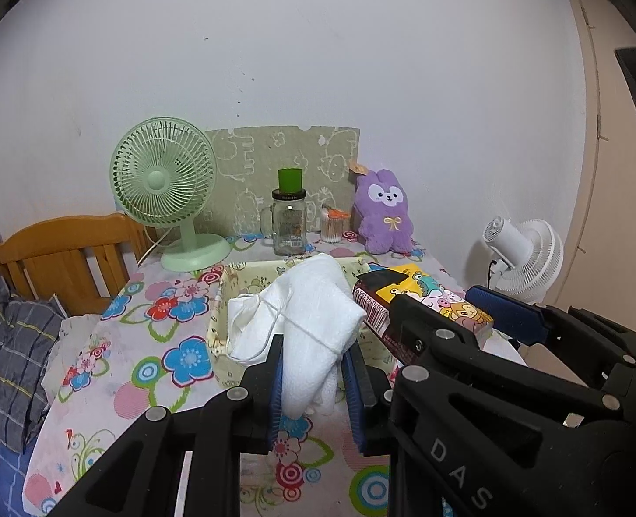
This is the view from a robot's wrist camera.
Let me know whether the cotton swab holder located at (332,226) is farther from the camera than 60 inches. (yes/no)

no

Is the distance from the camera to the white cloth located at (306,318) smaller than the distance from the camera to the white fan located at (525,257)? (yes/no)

yes

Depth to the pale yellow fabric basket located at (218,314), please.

roughly 10.6 inches

